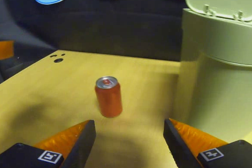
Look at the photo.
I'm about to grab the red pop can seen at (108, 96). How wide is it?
Approximately 61 mm.
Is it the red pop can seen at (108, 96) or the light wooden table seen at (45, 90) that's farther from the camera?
The light wooden table.
